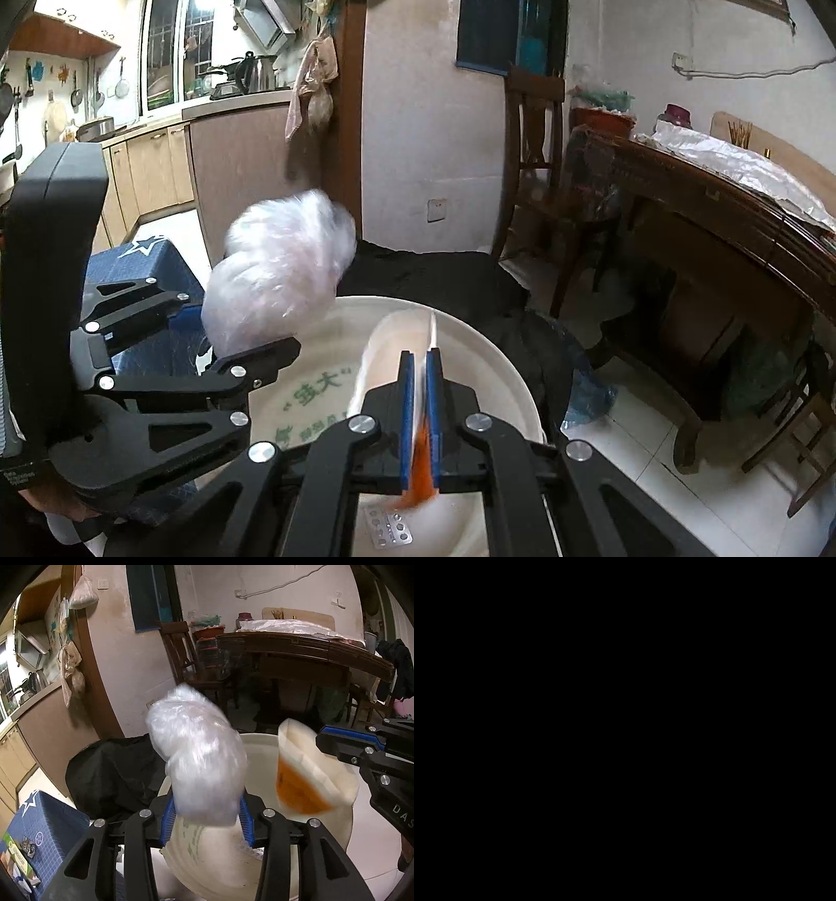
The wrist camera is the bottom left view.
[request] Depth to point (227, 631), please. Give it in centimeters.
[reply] roughly 139.5 cm
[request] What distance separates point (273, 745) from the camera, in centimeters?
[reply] roughly 24.2 cm
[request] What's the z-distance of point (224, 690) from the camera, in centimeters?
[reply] roughly 116.7 cm
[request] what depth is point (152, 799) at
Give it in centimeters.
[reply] roughly 68.2 cm
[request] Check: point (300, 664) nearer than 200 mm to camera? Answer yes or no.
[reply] no
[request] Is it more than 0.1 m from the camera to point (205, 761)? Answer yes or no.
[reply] no
